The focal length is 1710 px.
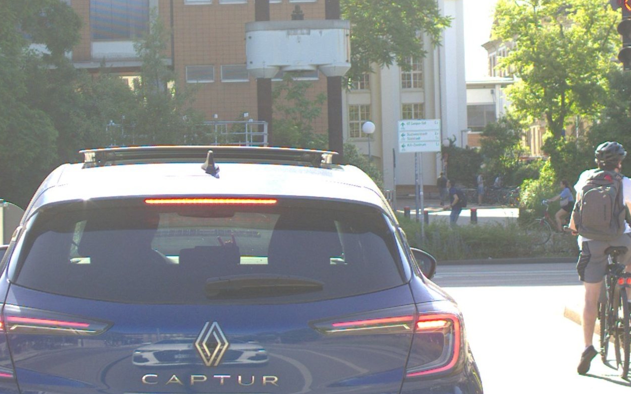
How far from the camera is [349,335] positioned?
4950mm

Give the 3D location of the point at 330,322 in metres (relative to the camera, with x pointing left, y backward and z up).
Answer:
(-0.04, -4.93, -0.36)

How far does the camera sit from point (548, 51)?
252ft

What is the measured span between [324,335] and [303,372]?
0.12 meters

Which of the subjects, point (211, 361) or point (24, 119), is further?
point (24, 119)

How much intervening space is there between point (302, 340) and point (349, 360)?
0.48 feet

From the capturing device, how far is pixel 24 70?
172 ft

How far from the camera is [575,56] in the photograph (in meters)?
76.4

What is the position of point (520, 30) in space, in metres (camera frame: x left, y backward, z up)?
(-9.45, -78.98, 7.64)

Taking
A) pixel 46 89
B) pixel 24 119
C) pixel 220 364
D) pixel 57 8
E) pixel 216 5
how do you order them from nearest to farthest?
pixel 220 364, pixel 24 119, pixel 57 8, pixel 46 89, pixel 216 5

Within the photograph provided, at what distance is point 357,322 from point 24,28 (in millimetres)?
49815

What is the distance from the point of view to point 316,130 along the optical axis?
2659 inches

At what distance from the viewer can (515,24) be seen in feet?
262

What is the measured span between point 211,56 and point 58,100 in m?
19.1

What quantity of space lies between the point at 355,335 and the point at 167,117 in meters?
36.3

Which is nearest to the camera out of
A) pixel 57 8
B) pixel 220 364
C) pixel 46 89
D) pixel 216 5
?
pixel 220 364

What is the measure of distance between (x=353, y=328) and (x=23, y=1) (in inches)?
1987

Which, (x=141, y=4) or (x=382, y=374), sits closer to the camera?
(x=382, y=374)

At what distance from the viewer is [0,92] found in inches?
2056

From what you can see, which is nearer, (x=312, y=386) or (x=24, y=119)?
(x=312, y=386)

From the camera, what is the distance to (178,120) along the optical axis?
41026mm

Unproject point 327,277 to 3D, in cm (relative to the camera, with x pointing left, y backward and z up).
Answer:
(-3, -493, -23)

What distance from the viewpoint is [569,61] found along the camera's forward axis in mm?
76195
